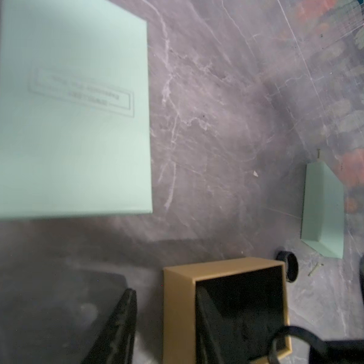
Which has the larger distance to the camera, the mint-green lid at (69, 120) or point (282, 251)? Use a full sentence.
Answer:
As for the mint-green lid at (69, 120) and point (282, 251), the farther away is point (282, 251).
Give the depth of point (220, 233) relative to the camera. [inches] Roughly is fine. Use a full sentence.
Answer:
Relative to the camera, point (220, 233) sits at a depth of 5 inches.
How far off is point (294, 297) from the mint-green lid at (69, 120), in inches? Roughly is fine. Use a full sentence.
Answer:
The distance separating the mint-green lid at (69, 120) and point (294, 297) is roughly 8 inches.
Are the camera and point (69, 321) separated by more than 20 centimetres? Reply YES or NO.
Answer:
NO
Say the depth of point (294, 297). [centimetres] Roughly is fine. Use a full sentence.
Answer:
In camera coordinates, point (294, 297) has a depth of 18 centimetres.
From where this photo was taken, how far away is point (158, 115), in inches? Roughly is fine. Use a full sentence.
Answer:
Point (158, 115) is at a depth of 5 inches.
